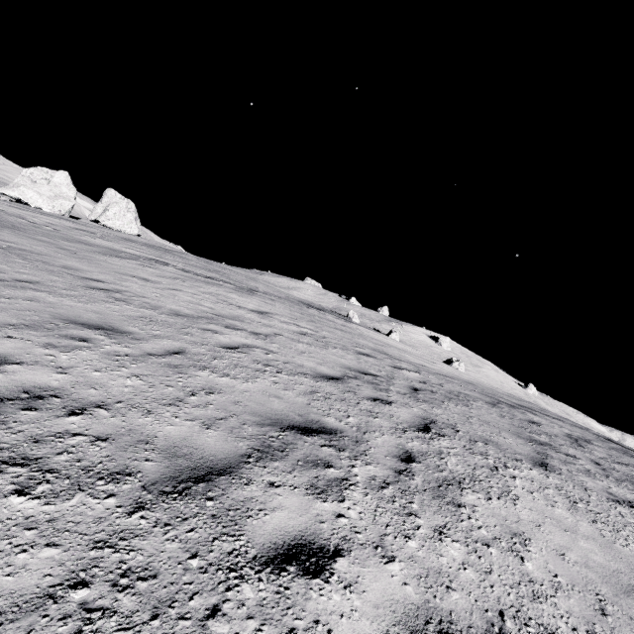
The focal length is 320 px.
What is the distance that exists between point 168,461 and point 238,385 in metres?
2.09

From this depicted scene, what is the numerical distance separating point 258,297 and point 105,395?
39.3ft

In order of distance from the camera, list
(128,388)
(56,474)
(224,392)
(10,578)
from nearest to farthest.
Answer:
(10,578) → (56,474) → (128,388) → (224,392)

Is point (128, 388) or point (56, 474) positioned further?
point (128, 388)

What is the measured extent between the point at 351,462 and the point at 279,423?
107 cm

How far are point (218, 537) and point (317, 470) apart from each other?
136 centimetres

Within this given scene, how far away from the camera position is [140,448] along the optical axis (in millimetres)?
3057

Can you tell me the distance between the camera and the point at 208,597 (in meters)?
1.98

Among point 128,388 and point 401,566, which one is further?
point 128,388

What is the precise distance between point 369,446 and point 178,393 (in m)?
2.69

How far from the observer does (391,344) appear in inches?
715

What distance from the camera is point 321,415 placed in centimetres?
491

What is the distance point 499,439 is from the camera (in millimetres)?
6285

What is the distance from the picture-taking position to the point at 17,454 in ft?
8.39

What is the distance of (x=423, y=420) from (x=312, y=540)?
3946 mm

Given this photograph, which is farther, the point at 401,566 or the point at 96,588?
the point at 401,566

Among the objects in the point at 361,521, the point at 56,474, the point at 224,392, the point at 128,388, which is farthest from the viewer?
the point at 224,392

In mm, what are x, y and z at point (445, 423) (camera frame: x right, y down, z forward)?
(2518, 2090, 6223)

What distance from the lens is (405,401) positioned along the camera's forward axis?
690 centimetres

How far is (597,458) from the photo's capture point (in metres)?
7.62

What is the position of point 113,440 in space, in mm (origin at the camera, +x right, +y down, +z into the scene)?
(-1955, 1185, 3045)

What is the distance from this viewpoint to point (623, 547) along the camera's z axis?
12.7ft

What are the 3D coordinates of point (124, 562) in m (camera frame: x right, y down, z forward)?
(-1.23, 1.57, 2.03)
